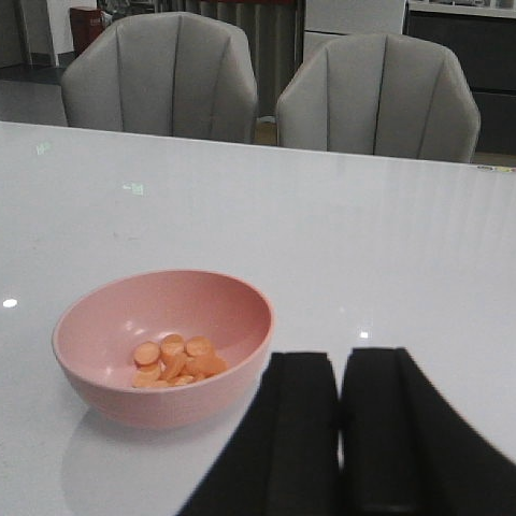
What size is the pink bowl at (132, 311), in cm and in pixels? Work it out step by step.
True size ≈ 12.2 cm
Edge pixels: (54, 348), (266, 348)
Size in pixels = 266 - 54 = 212 px
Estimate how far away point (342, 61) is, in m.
1.31
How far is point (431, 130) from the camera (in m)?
1.29
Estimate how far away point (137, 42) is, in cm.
134.8
